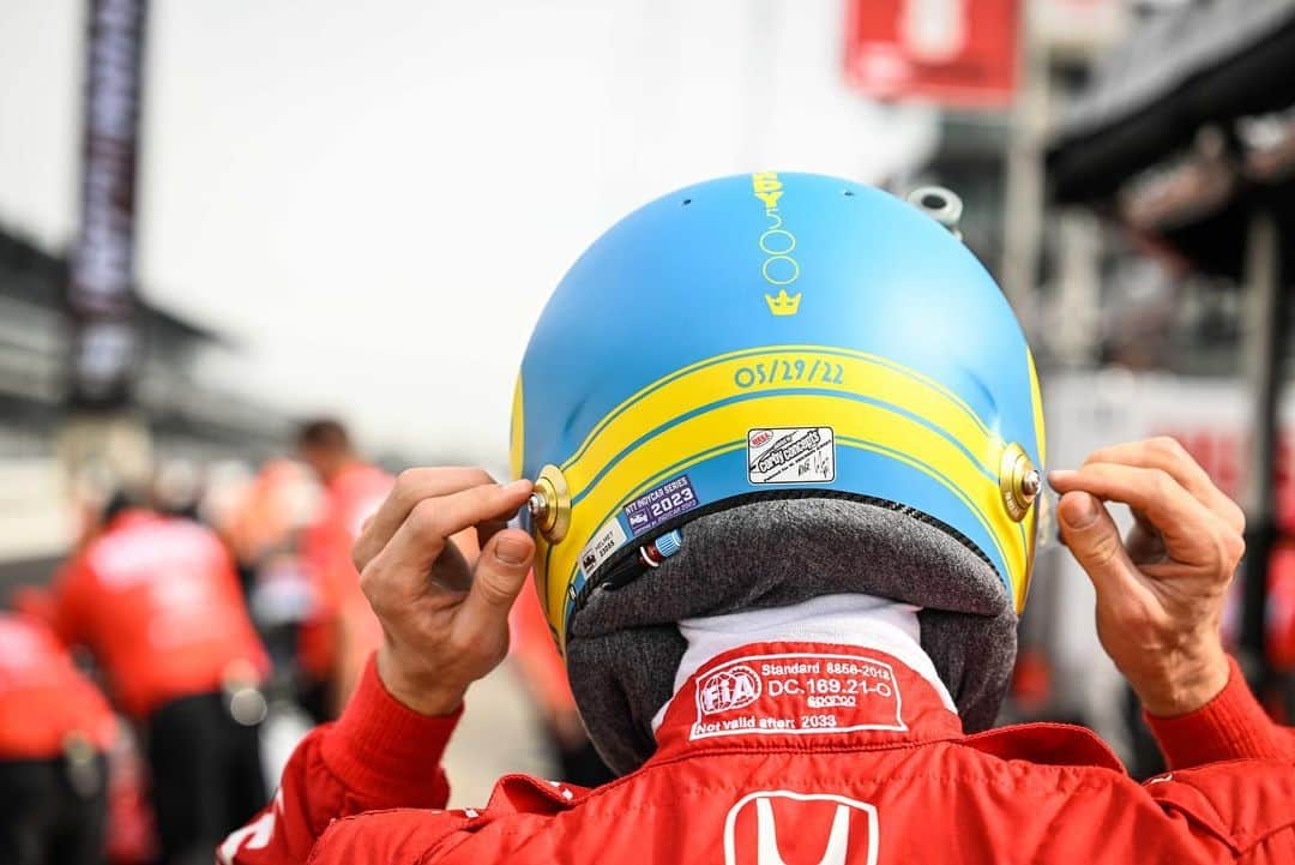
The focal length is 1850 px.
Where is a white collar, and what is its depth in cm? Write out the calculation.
Pixel: (812, 629)
Edges: (685, 638), (921, 631)
Apparent span = sqrt((921 - 685)^2 + (638 - 631)^2) = 236 px
Actual span ≈ 11.0 cm
Distance from the camera = focal length * actual span / apparent span = 1850 * 11.0 / 236 = 86.2 cm
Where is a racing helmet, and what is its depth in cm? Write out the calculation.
Pixel: (771, 414)
Edges: (537, 487), (1024, 342)
Apparent span = sqrt((1024 - 537)^2 + (487 - 342)^2) = 508 px
Actual span ≈ 25.0 cm
Distance from the camera = focal length * actual span / apparent span = 1850 * 25.0 / 508 = 91.0 cm
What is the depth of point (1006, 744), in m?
0.840
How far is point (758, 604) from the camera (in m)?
0.867
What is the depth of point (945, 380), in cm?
90.7
